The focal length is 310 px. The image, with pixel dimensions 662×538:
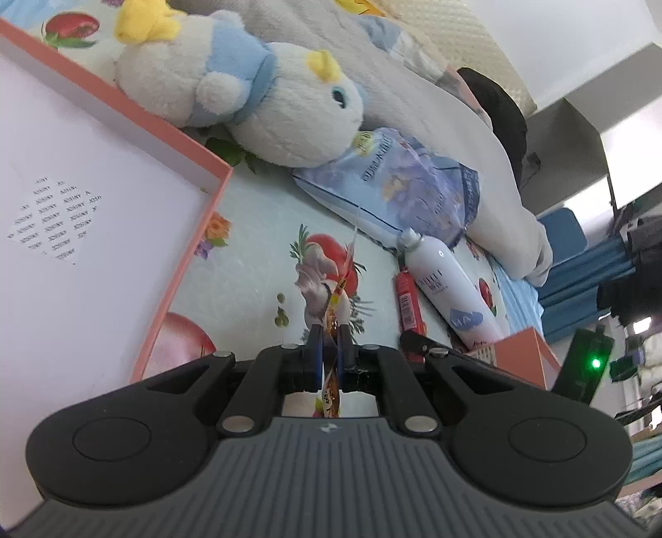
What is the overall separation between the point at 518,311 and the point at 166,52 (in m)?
0.83

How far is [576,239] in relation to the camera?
1466mm

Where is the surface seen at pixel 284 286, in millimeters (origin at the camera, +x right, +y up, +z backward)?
(-37, -21, -236)

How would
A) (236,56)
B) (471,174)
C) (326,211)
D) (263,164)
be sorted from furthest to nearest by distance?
(471,174) > (326,211) > (263,164) > (236,56)

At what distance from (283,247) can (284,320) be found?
0.06 m

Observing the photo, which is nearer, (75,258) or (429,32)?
(75,258)

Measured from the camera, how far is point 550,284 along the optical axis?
7.015 feet

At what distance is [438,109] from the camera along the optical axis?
2.105ft

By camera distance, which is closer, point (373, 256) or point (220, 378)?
point (220, 378)

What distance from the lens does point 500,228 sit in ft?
2.02

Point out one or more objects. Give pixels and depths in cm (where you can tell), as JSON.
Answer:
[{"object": "pink box", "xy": [103, 206], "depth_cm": 15.3}, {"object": "thin snack packet", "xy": [331, 331]}]

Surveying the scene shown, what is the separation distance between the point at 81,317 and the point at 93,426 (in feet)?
0.36

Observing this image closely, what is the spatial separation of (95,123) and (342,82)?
0.21 metres

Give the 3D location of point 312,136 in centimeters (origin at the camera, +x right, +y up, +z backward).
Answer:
(-1.6, 9.8, -23.4)

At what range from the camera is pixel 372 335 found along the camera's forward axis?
282 mm

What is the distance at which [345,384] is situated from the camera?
3.91 inches

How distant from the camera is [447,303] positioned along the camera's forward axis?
0.36 metres

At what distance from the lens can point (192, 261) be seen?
0.623 ft
